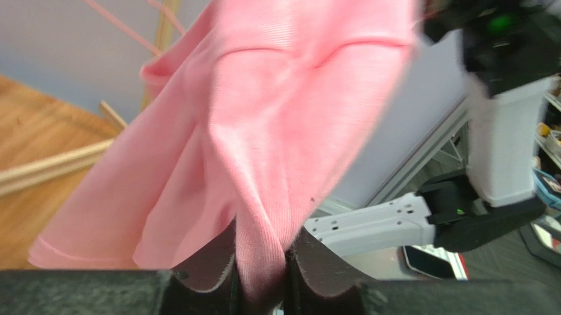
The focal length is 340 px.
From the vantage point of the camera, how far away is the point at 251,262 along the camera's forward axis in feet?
0.338

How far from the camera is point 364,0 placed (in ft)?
0.403

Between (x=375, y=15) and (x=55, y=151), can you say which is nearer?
(x=375, y=15)

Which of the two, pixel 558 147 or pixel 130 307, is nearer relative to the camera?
pixel 130 307

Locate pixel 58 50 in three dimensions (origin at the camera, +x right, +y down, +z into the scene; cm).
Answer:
(-45.9, -22.0, 67.6)

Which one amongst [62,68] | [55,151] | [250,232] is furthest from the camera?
[62,68]

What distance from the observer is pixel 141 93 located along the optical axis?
0.711 meters

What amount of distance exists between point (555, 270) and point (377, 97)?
3643 millimetres

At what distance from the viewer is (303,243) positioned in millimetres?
100

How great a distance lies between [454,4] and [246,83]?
0.216m

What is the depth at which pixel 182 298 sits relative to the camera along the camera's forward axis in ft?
0.131

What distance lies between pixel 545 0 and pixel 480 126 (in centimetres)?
13.0

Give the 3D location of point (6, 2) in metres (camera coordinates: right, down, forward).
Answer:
(-0.528, -0.300, 0.632)

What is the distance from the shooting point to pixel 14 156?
1.810ft

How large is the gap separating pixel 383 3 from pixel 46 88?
0.834 m

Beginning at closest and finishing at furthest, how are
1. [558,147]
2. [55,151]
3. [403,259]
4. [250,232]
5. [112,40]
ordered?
[250,232] → [55,151] → [112,40] → [403,259] → [558,147]

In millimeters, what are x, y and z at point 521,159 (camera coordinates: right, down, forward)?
(258, 2, 367)

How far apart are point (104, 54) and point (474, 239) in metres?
0.726

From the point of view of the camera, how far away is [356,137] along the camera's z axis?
0.119 meters

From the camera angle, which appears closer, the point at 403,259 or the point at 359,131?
the point at 359,131

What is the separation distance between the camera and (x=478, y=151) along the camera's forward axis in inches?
15.39

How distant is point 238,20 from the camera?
12.4 centimetres

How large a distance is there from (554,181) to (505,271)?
5.025 feet
